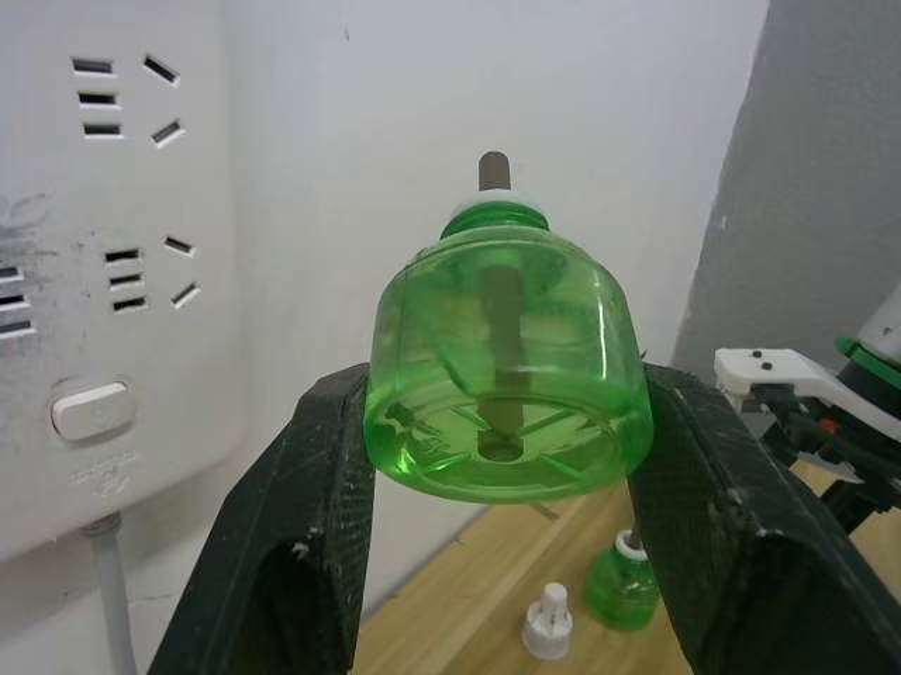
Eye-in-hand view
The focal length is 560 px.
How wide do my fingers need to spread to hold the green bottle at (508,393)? 3.9 cm
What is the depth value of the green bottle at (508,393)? 7.0 cm
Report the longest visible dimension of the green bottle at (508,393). 5.5 cm
